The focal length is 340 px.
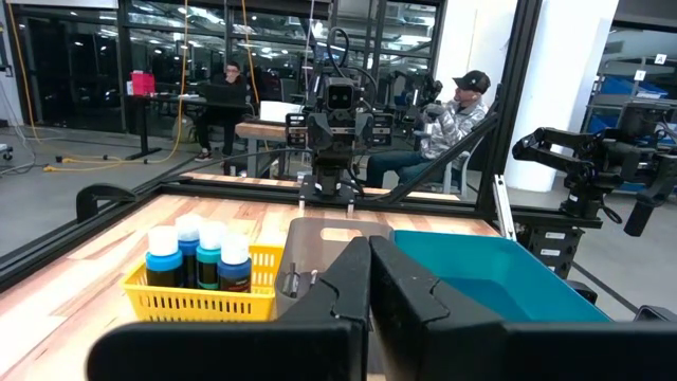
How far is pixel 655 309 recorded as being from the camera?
1.253 ft

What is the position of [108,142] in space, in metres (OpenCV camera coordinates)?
(-3.380, -0.750, 4.940)

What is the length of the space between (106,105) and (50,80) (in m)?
0.771

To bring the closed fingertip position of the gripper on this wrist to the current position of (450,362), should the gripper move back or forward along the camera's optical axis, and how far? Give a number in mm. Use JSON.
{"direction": "back", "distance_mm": 61}

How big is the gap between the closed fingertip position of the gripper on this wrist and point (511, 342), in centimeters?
7.5

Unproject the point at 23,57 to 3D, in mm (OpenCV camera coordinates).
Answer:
(-4357, -1873, 4668)

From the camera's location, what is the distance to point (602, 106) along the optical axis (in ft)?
14.024

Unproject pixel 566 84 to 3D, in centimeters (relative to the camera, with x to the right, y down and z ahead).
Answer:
(250.1, -121.5, 375.4)

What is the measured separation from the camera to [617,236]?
3.141 m

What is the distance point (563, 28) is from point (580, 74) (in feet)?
1.750

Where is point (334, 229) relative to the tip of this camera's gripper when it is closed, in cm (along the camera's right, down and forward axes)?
(-1.8, 3.0, 37.3)

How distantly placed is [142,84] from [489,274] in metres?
4.739

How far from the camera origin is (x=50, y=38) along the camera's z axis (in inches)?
182.31

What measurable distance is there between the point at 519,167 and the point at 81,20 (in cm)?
602.0

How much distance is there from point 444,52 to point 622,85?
8.341 ft

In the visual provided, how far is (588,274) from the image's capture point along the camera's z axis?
237.7 centimetres

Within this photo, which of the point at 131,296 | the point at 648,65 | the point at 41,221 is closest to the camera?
the point at 131,296

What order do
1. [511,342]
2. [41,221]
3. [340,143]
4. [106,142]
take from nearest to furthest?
1. [511,342]
2. [340,143]
3. [41,221]
4. [106,142]

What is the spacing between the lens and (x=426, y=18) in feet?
13.236

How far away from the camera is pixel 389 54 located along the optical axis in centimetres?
415.7

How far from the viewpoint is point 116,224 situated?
580 mm

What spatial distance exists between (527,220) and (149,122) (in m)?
5.248

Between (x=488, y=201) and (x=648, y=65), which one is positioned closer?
(x=488, y=201)

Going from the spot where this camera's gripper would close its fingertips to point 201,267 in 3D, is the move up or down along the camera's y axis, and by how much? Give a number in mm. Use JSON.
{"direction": "down", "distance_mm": 58}

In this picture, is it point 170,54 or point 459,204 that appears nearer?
point 459,204

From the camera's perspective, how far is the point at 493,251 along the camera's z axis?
0.509m

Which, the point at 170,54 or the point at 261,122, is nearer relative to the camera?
the point at 261,122
